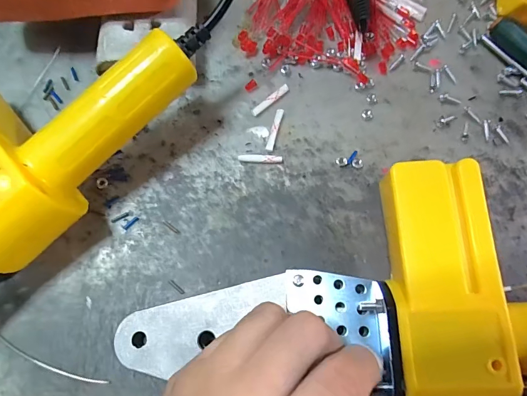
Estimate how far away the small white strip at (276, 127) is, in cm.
23.8
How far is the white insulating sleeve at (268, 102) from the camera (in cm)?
24.5
